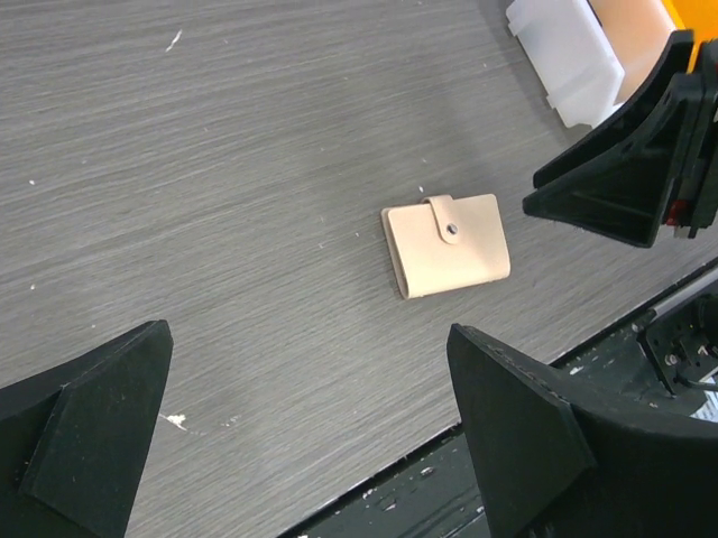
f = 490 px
The gripper's remaining advance to be level with the card holder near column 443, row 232 is 20.3 centimeters.
The left/right displacement of the card holder relative to the tool tip is 11.1 centimeters to the right.
